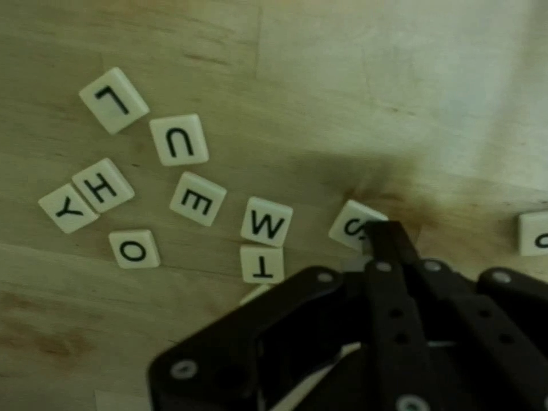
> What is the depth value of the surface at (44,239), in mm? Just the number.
193
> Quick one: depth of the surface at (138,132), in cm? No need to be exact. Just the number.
16
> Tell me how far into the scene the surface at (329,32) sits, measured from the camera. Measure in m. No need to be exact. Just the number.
0.14
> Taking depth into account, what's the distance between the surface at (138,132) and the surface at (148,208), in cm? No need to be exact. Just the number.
3
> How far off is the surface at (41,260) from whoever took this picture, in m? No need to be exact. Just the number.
0.20
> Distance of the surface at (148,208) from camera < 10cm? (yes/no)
No
